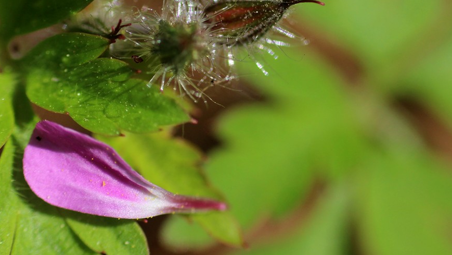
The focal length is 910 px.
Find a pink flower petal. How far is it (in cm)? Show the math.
Location: (97, 178)
Endpoints: (25, 152), (221, 209)
Apparent size = √((221 − 25)² + (209 − 152)²) = 204 px
Actual size ≈ 1.3 cm
Depth = focal length × actual size ÷ apparent size = 910 × 1.3 ÷ 204 = 5.8 cm
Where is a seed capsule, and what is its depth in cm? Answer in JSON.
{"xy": [248, 15], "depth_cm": 5.7}
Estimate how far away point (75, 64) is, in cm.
6.1
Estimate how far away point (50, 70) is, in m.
0.062
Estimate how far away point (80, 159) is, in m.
0.059
